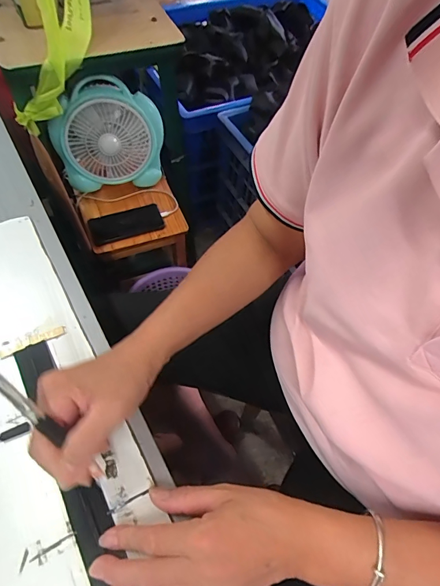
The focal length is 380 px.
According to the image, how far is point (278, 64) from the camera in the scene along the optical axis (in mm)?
1312

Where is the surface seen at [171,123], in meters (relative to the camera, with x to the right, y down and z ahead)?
(-0.123, -0.434, 0.969)

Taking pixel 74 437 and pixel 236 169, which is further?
pixel 236 169

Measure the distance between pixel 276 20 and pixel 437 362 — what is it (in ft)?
4.944

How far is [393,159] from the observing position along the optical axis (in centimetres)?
21.0

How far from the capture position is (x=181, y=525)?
0.946 feet

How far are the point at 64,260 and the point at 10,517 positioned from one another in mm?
268

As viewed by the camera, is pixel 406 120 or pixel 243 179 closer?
pixel 406 120

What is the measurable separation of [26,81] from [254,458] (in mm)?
1009

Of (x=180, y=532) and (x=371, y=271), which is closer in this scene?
(x=371, y=271)

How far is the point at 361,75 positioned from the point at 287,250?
0.216 m

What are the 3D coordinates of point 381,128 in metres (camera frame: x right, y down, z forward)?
(0.091, -0.093, 0.214)

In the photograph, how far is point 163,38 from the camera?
0.709m

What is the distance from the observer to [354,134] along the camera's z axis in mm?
225

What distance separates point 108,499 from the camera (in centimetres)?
32.4

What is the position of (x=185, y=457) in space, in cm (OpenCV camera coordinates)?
(-7.4, 35.3, 81.3)

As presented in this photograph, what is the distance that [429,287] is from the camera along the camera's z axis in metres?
0.209

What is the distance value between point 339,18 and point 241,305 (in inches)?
10.53

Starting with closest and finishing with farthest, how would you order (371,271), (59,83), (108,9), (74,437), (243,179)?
(371,271) → (74,437) → (59,83) → (108,9) → (243,179)

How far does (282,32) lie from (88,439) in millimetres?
1544

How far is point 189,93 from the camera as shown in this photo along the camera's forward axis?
1.197 m

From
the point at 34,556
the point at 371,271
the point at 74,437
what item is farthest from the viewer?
the point at 34,556

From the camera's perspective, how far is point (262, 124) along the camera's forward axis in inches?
39.92
